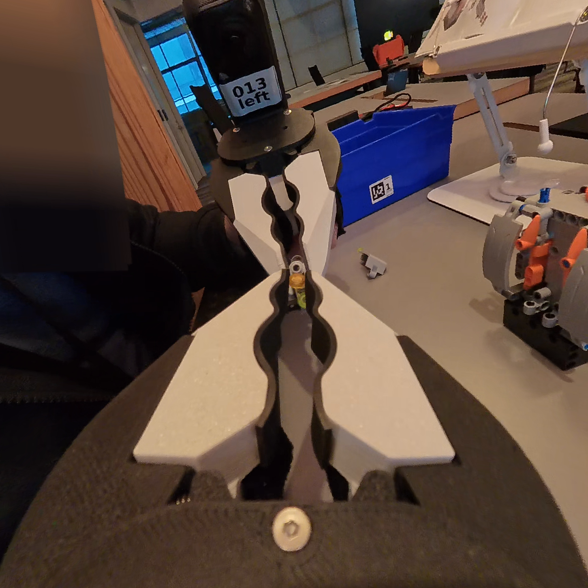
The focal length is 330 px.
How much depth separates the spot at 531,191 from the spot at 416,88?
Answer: ~89.0 cm
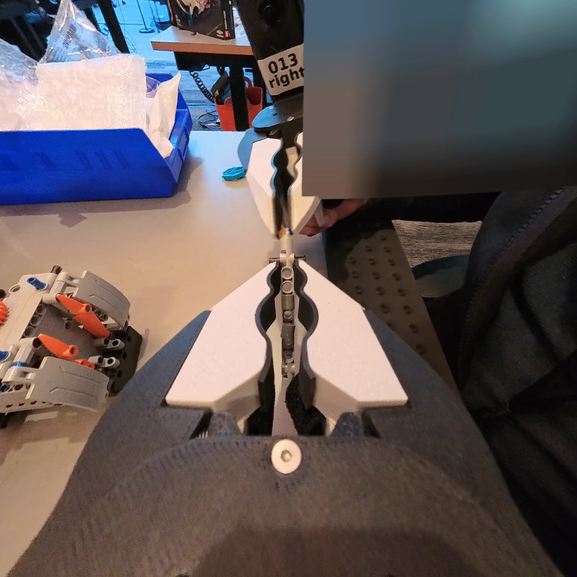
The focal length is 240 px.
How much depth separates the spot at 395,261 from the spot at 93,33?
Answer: ~8.1 cm
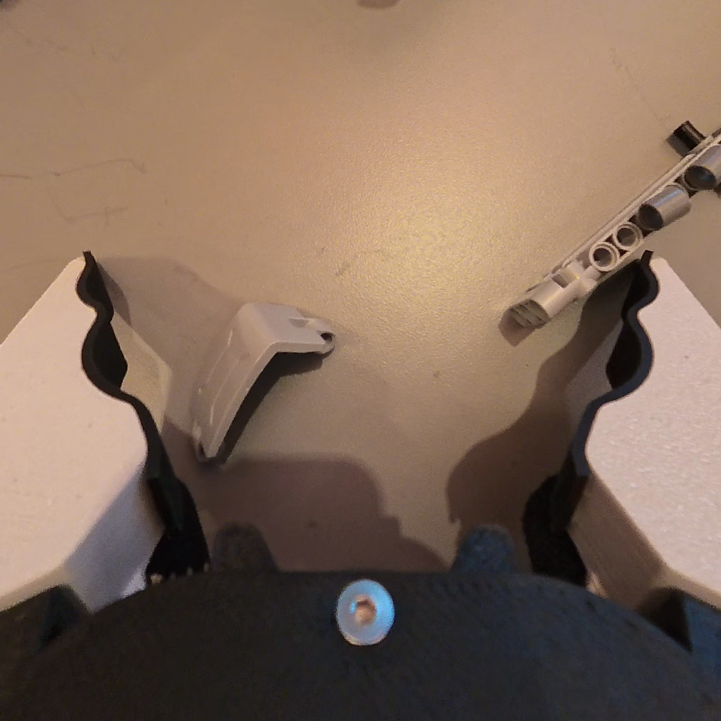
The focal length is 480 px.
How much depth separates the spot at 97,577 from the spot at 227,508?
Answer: ~7.1 cm
